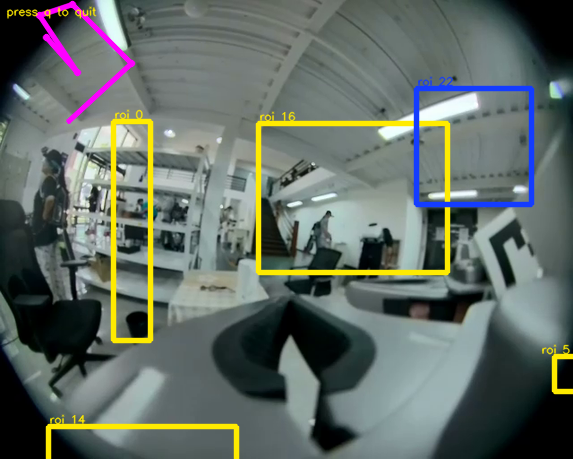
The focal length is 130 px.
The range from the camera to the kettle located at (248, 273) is 0.8 meters.
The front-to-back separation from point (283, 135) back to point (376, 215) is 1.1 meters.
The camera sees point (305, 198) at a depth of 5.9 meters.
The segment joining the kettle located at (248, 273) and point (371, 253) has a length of 2.5 meters.
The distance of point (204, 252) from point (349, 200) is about 4.1 meters.
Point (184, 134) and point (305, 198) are 5.9 meters apart.
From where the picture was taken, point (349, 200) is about 4.0 meters away.
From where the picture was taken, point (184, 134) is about 4.1 meters away.
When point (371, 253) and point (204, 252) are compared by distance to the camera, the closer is point (204, 252).
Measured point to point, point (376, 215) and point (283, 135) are 2.9 meters apart.
